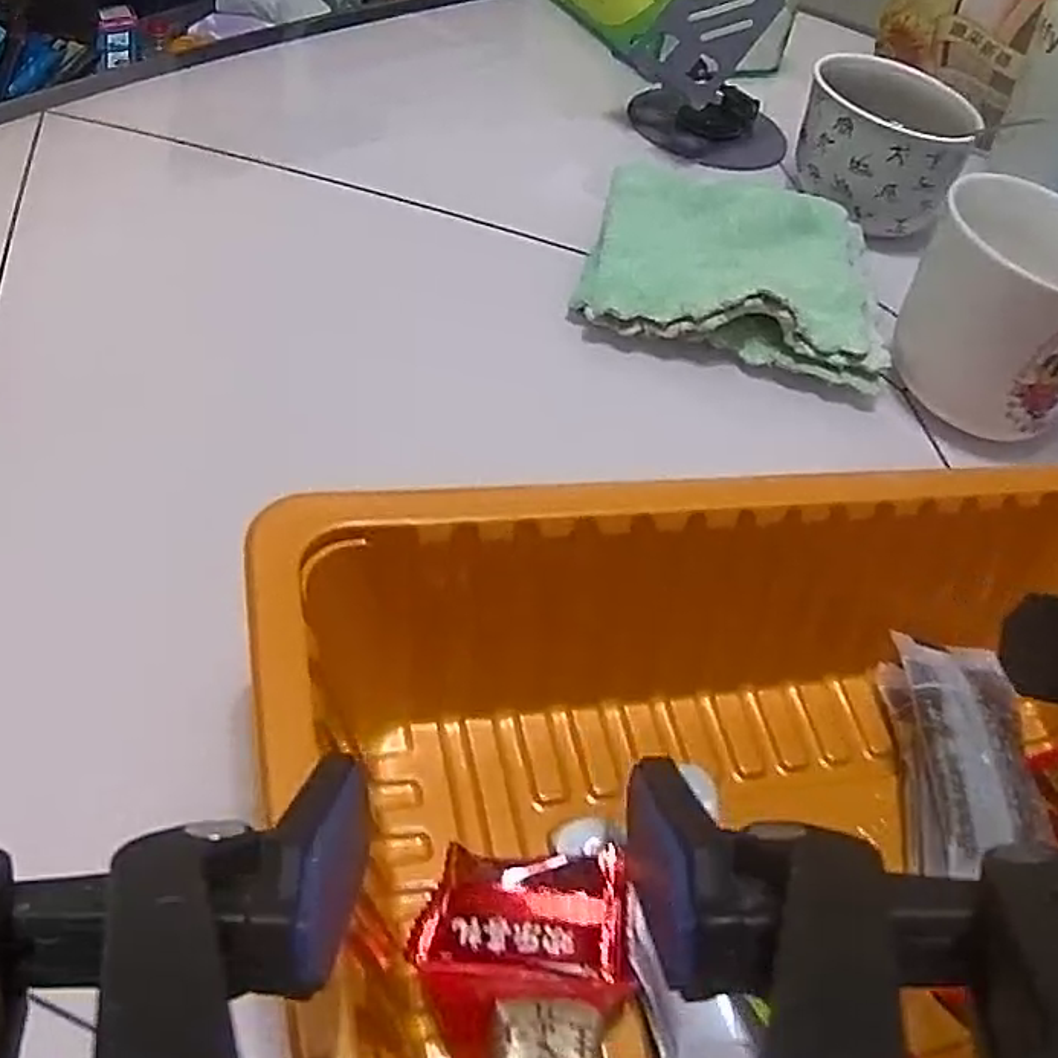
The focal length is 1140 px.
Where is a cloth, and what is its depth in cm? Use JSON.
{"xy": [741, 264], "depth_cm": 44.5}
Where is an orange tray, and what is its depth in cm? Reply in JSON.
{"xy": [495, 643], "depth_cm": 29.8}
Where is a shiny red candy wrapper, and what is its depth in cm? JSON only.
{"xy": [503, 925], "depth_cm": 25.4}
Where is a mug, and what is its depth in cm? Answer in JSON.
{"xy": [1029, 292], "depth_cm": 37.3}
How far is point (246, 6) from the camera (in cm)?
107.3
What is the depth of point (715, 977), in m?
0.100
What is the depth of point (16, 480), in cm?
35.1
